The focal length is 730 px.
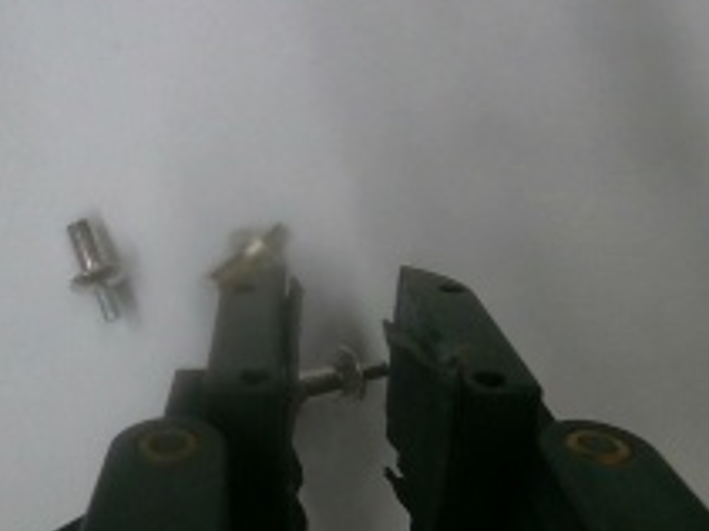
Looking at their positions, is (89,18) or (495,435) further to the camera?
(89,18)

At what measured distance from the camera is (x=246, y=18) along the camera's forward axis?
0.400ft

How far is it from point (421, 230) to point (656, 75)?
0.05m

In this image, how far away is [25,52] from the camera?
0.385 ft

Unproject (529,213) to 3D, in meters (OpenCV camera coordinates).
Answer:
(0.028, -0.008, 0.125)

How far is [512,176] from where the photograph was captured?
12.5cm

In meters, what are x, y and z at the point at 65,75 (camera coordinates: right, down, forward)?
(-0.048, -0.032, 0.118)

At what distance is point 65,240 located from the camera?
116 millimetres

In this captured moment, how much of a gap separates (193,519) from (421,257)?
7.2cm

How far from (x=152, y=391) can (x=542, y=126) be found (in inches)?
3.07

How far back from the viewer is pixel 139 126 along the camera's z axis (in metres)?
0.12

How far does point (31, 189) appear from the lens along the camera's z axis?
0.380 feet

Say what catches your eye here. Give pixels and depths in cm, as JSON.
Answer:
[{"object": "small metal pin", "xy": [347, 378], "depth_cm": 10.9}]

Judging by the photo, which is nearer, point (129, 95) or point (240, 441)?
point (240, 441)

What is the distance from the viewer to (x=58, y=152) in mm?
117

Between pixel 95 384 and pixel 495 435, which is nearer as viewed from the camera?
pixel 495 435

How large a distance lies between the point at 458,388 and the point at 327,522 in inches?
2.13

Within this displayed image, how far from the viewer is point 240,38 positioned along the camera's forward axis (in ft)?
0.40
